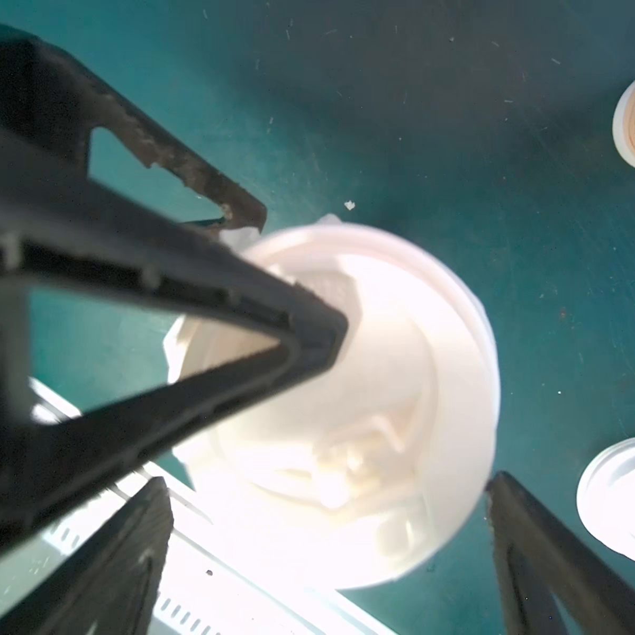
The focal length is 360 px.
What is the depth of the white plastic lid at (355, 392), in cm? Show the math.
Actual size ≈ 8.6 cm
Edge pixels: (292, 576), (408, 242)
Size in the image = √((408 − 292)² + (576 − 242)²) = 354 px
Distance = focal length × actual size ÷ size in the image = 360 × 8.6 ÷ 354 = 8.7 cm
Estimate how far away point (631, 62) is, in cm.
22.9
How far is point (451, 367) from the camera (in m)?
0.088
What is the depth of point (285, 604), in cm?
32.2
